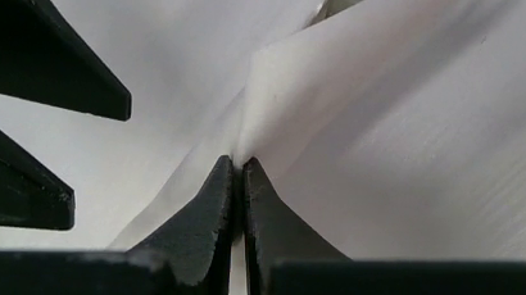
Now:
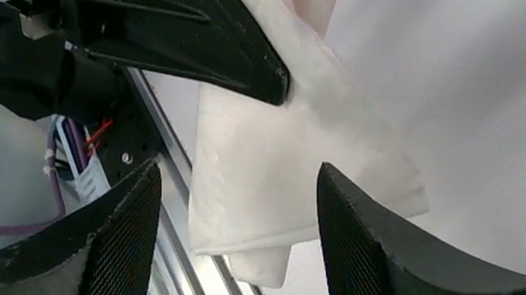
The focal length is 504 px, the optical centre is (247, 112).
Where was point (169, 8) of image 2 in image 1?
moved
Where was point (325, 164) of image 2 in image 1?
moved
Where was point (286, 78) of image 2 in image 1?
moved
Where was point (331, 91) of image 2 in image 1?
moved
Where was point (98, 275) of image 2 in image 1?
on the gripper
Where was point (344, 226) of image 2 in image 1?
on the gripper
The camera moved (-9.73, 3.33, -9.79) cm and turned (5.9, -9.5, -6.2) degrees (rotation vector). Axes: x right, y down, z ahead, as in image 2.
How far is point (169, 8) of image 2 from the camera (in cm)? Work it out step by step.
Match in image 1: it moved, so can't triangulate
Depth ≈ 17.1 cm
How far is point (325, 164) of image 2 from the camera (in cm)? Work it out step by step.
Match in image 1: it moved, so can't triangulate
Depth ≈ 14.3 cm
